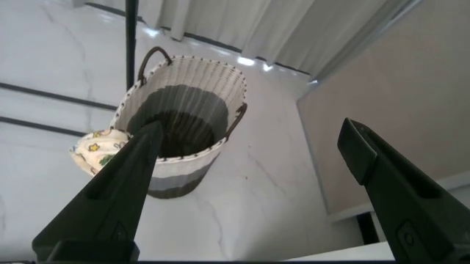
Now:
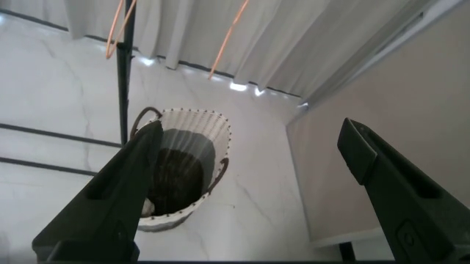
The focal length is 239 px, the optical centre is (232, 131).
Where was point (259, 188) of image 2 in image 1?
[272, 161]
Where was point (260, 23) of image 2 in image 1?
out of view
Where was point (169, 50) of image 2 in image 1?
[174, 19]
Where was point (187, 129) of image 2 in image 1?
[198, 86]
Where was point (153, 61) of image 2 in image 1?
[157, 33]
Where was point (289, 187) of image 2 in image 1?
[303, 161]
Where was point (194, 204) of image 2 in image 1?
[211, 149]
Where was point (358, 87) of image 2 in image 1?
[374, 51]
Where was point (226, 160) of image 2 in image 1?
[244, 105]
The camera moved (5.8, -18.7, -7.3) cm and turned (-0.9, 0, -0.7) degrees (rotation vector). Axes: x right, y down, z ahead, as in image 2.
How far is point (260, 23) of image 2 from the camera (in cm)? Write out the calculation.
Same point in image 1: out of view, so can't triangulate
Depth ≈ 137.2 cm
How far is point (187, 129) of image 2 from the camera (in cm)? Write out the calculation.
Same point in image 1: (198, 86)
Lens distortion: small
Without the rotation = (198, 86) rotated by (0.9, 0, 0.7) degrees = (198, 82)
Shift in y = 82 - 129 = -47 px
Pixels from centre = 82 - 131 = -49 px
Depth = (focal length · move down - pixels from centre · move ahead) / shift = (239 · (-18.7) - (-49) · (-7.3)) / (-47) = (-4469.3 - 357.7) / (-47) = -4827 / (-47) = 102.7 cm
